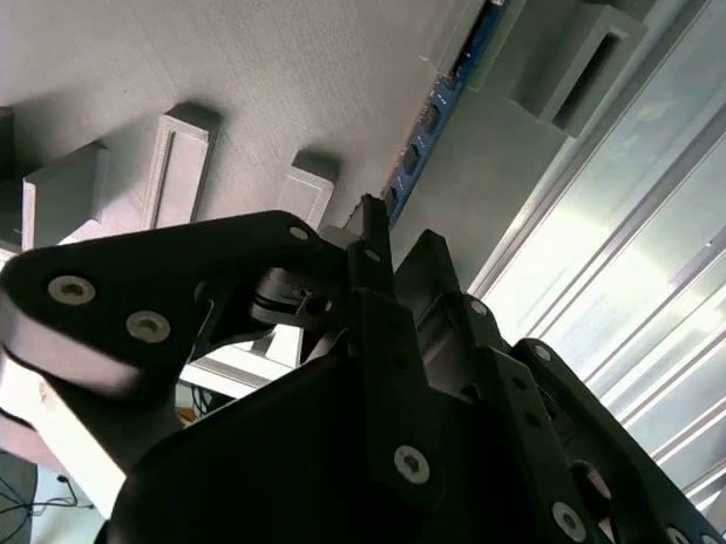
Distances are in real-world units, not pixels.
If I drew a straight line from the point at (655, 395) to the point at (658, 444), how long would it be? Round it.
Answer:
~4 centimeters
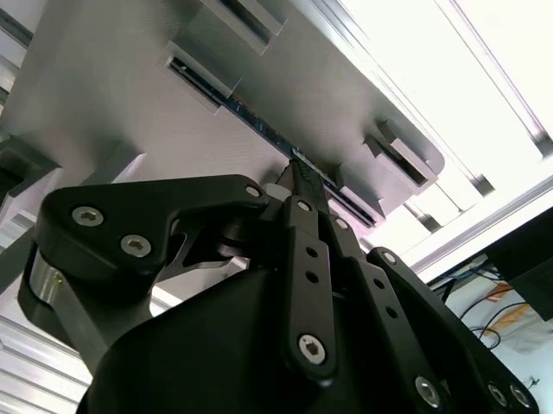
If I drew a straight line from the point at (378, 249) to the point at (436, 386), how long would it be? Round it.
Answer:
~6 centimeters
